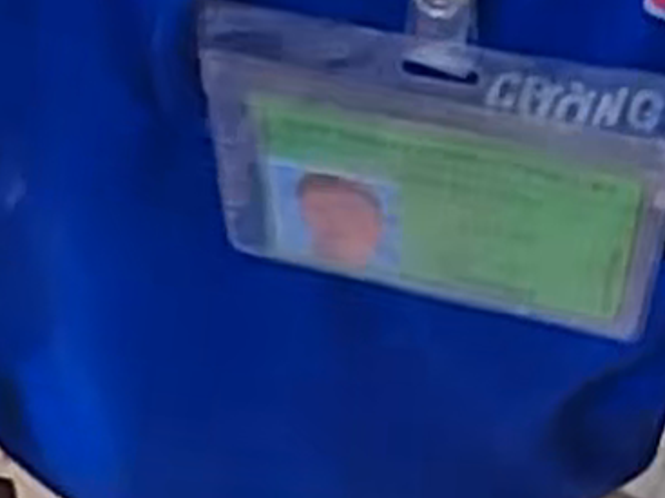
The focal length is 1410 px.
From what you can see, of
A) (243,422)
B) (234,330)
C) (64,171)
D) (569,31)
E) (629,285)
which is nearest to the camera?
(569,31)

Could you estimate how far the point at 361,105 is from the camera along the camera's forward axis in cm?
29.2

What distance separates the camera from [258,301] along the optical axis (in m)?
0.370

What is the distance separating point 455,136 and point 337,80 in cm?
2.7

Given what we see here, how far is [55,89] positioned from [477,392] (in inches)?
5.83

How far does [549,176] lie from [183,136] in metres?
0.082

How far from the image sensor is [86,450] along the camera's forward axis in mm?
525

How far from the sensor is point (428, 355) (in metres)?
0.377

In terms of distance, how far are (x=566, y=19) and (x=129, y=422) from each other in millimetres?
265

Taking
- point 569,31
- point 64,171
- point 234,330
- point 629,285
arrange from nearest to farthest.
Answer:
point 569,31
point 629,285
point 64,171
point 234,330

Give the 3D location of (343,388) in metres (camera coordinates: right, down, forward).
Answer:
(0.003, 0.040, 0.406)

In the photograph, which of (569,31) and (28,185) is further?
(28,185)

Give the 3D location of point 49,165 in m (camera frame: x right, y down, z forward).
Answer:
(-0.068, -0.020, 0.344)

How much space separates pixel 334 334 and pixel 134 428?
0.440ft

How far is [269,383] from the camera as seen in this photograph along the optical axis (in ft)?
1.361

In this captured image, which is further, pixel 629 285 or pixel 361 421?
pixel 361 421

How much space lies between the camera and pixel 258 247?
0.343m

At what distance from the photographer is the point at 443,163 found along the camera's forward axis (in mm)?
300

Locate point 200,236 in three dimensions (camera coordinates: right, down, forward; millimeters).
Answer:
(-32, -3, 349)

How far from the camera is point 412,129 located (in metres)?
0.294

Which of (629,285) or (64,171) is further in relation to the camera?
(64,171)

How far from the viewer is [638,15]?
0.889 ft

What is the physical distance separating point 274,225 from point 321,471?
155 mm
